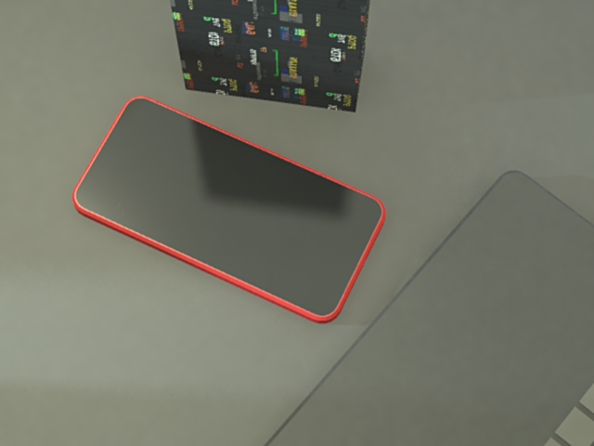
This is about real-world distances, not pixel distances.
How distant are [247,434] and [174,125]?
163 mm

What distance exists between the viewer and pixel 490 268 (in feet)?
2.00

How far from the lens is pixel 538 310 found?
600mm

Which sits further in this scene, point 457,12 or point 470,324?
point 457,12

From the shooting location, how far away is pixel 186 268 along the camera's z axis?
621 mm

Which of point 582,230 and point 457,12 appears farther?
point 457,12

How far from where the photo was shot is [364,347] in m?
0.59

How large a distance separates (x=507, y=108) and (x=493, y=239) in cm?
8.0

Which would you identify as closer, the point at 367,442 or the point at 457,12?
the point at 367,442

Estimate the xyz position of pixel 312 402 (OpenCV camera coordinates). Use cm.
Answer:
(0.7, 8.4, 58.4)

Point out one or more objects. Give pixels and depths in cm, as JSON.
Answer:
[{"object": "phone", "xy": [230, 208], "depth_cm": 62.4}]

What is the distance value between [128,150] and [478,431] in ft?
0.73

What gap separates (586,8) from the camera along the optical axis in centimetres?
67.5

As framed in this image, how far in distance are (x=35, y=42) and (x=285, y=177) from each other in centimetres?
15.7

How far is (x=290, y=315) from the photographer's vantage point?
2.007 feet

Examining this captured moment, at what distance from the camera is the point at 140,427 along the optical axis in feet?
1.94

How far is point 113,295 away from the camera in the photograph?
61.6 cm

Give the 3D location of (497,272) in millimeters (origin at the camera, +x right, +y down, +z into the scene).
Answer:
(97, 24, 607)
